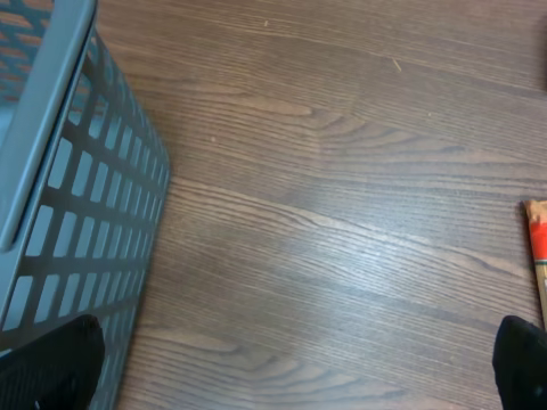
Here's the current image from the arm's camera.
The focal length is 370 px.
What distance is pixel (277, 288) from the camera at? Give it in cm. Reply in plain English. The distance from the camera to pixel (277, 288) is 41.0 cm.
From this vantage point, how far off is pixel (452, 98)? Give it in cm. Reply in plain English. From the viewpoint of this photo, pixel (452, 98) is 43.7 cm away.
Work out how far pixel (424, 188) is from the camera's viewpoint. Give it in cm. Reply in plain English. Pixel (424, 188) sits 42.0 cm from the camera.
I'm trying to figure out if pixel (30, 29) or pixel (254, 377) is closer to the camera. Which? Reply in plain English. Of pixel (254, 377) and pixel (30, 29), the one nearer the lens is pixel (30, 29).
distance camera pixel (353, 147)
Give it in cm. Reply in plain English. Looking through the camera, pixel (353, 147) is about 43.3 cm away.
